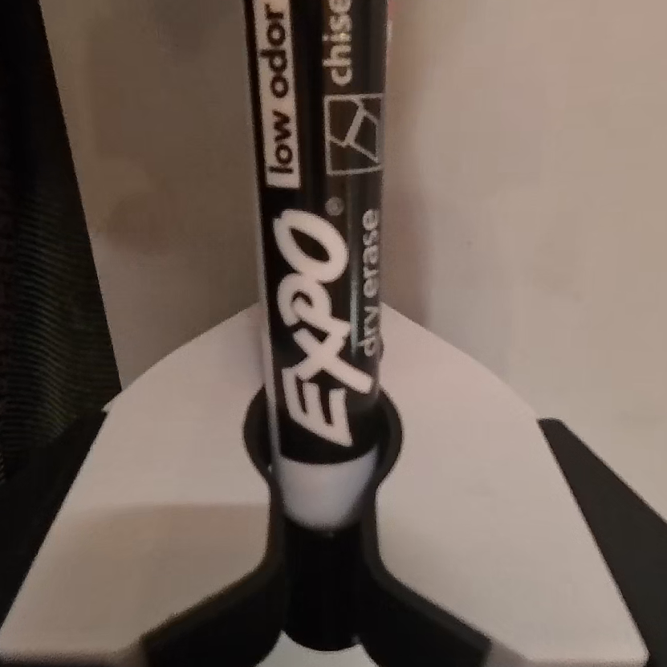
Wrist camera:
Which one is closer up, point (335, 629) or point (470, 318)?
Point (335, 629).
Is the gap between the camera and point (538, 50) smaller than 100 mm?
No.
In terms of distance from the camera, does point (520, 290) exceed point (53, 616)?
Yes.
